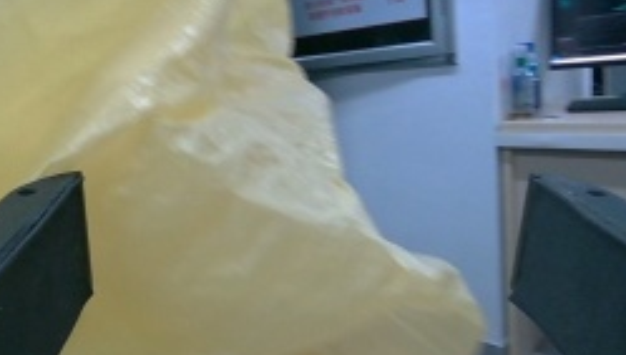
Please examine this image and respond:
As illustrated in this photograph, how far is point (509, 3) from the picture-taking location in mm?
1556

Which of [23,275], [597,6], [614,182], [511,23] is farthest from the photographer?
[597,6]

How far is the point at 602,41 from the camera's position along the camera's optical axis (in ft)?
5.635

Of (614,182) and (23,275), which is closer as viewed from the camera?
(23,275)

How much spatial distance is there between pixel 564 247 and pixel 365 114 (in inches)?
67.50

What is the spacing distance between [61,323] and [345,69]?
1.754 m

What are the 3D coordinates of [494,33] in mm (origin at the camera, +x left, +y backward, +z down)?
(-472, -1488, -379)

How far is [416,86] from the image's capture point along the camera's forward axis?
1654mm

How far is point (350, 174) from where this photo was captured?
1.883 meters

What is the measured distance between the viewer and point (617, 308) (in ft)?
0.271

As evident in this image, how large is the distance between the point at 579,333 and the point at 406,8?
1.607 m

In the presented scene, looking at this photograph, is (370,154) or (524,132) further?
(370,154)

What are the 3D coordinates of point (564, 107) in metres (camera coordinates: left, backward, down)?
(-0.725, -1.668, -0.207)

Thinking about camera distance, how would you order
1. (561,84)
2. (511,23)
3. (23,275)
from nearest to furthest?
(23,275)
(511,23)
(561,84)

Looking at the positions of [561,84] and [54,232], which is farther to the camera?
[561,84]

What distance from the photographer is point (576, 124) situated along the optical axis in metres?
1.447

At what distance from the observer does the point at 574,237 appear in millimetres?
90

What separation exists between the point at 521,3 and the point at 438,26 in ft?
0.900

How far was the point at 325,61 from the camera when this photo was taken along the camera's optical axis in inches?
70.56

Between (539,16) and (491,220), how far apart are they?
0.660 meters

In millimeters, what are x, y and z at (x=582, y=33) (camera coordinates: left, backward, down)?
(-813, -1746, -439)

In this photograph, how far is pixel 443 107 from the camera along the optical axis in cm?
161.8
